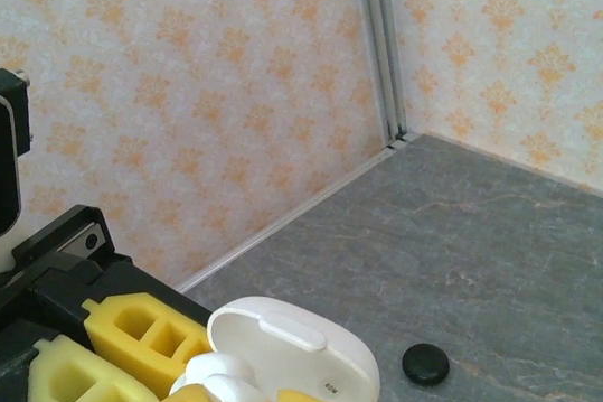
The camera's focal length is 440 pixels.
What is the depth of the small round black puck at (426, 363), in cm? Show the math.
True size ≈ 4.7 cm
Edges: (416, 383), (435, 346)
Size in pixels = √((435 − 416)² + (383 − 346)²) = 42 px
Depth = focal length × true size / size in pixels = 440 × 4.7 / 42 = 49.2 cm
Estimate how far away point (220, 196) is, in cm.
78.3
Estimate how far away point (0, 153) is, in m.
0.100
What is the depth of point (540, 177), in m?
0.637
